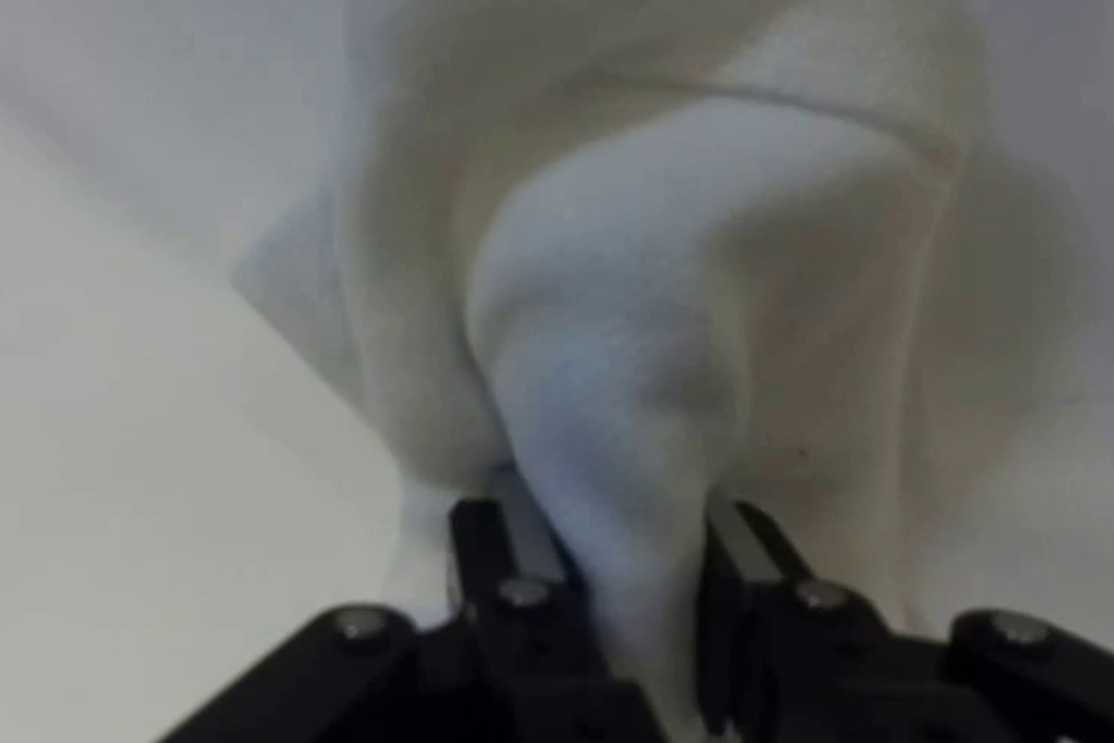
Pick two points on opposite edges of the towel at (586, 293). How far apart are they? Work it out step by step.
Real size ≈ 10.1 cm
Edge pixels: (260, 241), (909, 346)
Size in the image = √((909 - 260)² + (346 - 241)²) = 657 px
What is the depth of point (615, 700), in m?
0.102
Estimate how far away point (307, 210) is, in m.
0.180
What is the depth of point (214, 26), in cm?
17.8
